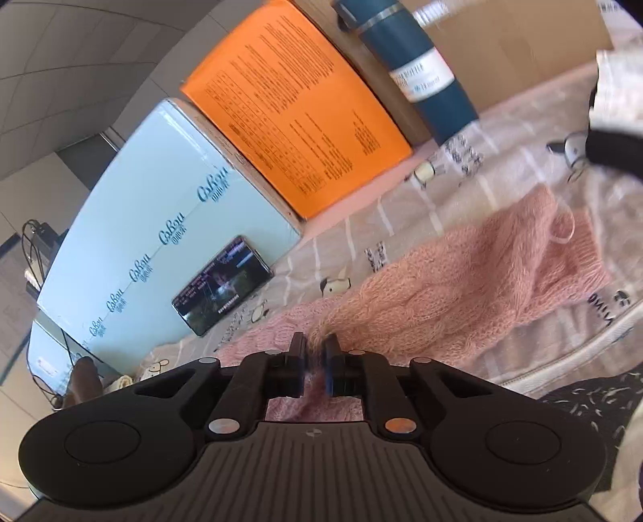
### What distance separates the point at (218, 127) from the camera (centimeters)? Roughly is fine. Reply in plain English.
The point at (218, 127) lies at roughly 38 cm from the camera.

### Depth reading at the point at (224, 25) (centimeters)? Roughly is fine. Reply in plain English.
In camera coordinates, the point at (224, 25) has a depth of 272 cm.

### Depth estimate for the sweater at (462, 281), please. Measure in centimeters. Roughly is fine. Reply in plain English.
In this image, the depth of the sweater at (462, 281) is roughly 14 cm.

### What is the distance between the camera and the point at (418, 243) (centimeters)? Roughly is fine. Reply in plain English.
The estimated depth of the point at (418, 243) from the camera is 20 cm.

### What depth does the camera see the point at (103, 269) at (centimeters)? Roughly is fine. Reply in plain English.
The camera's distance to the point at (103, 269) comes out to 39 cm.

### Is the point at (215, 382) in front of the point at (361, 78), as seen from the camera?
Yes.

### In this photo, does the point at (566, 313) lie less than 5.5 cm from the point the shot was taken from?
No.

